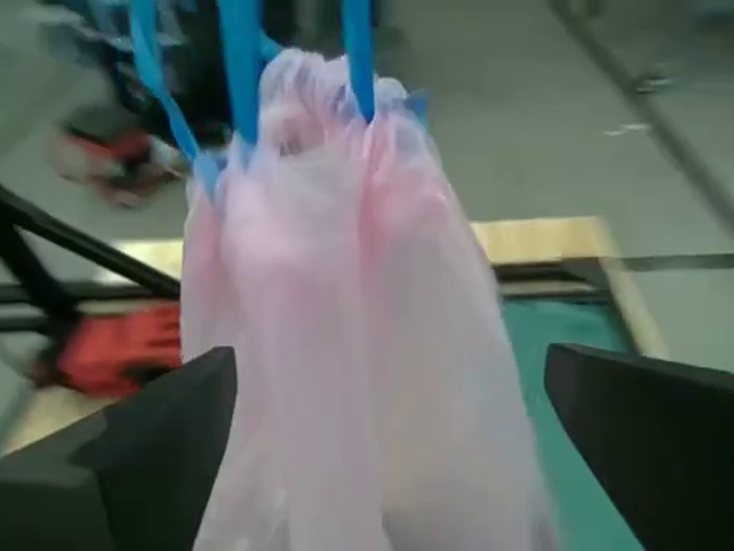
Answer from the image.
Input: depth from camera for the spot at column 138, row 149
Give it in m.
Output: Its depth is about 2.151 m.
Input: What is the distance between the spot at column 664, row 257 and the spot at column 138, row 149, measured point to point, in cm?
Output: Estimated: 214.7 cm.
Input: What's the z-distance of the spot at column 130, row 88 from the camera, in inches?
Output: Roughly 92.2 in.
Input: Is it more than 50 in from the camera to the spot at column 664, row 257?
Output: Yes
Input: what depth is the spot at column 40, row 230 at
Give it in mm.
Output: About 558 mm.
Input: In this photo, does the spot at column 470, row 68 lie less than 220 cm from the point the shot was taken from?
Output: No
